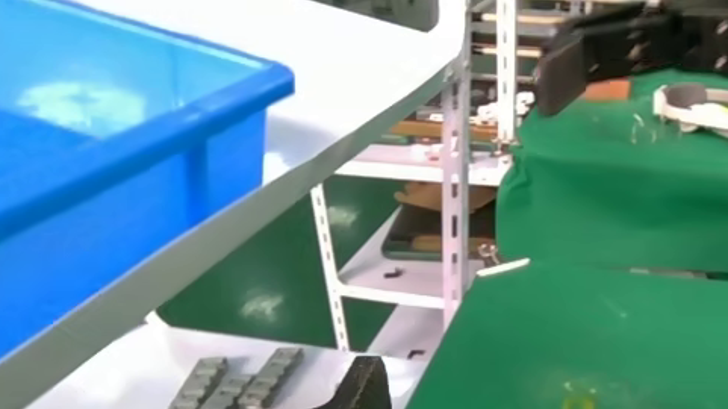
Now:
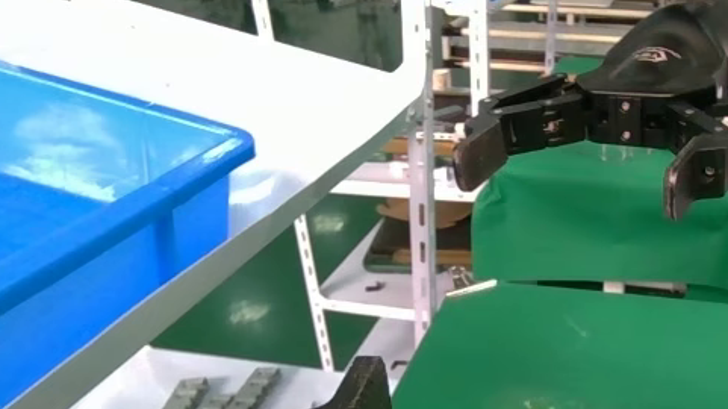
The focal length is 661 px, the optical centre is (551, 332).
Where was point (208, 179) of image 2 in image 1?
[244, 111]
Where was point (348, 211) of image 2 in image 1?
[363, 200]
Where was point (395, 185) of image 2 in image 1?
[418, 168]
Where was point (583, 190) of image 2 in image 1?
[611, 173]
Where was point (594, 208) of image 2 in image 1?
[622, 192]
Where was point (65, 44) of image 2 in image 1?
out of view
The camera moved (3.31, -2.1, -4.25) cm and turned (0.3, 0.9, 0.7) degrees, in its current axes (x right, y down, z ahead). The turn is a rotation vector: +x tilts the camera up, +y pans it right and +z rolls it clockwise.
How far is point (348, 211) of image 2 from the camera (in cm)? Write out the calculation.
Match in image 1: (363, 200)
Lens distortion: small
Without the rotation = (363, 200) rotated by (-0.3, -0.9, -0.7) degrees = (350, 205)
Disparity in y = 205 - 211 = -6 px, too small to triangulate
Depth ≈ 311.4 cm
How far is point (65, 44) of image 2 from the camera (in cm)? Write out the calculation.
Match in image 1: out of view, so can't triangulate
Depth ≈ 64.2 cm
